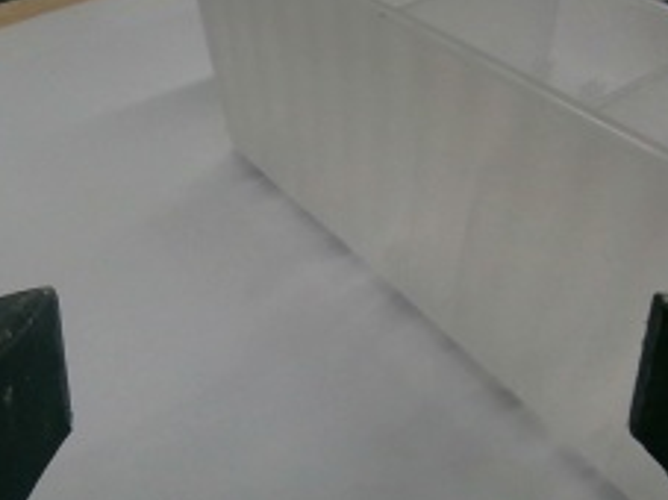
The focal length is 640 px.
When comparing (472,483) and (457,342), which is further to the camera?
(457,342)

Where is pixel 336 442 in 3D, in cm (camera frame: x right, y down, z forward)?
(0.1, 5.2, 16.9)

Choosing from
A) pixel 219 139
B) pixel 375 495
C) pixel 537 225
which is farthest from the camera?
pixel 219 139

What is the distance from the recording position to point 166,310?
201mm

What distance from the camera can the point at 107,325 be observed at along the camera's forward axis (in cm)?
19.7

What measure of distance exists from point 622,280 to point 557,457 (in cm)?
6.3

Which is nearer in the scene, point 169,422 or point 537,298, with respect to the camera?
point 537,298

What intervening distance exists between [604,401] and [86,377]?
0.139 m

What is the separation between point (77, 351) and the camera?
189 mm

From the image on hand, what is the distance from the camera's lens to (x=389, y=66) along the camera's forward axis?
15.3 cm

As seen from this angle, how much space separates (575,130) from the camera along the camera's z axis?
11.9 cm

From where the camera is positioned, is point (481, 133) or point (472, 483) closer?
point (481, 133)

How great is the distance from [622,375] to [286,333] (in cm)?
9.5

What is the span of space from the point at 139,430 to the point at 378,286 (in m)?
0.087

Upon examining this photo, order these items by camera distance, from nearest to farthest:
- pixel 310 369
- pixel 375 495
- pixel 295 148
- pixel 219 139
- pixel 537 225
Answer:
pixel 537 225 < pixel 375 495 < pixel 310 369 < pixel 295 148 < pixel 219 139

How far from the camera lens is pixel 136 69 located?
312 millimetres

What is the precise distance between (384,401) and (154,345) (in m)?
0.071

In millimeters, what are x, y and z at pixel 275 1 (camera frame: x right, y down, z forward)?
(-17, -69, 180)

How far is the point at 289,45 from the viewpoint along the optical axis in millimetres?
185

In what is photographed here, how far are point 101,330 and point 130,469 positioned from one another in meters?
0.050

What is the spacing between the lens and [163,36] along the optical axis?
0.338m

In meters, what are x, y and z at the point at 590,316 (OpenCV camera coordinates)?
(0.054, 0.014, 0.138)

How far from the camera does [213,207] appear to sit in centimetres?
23.8
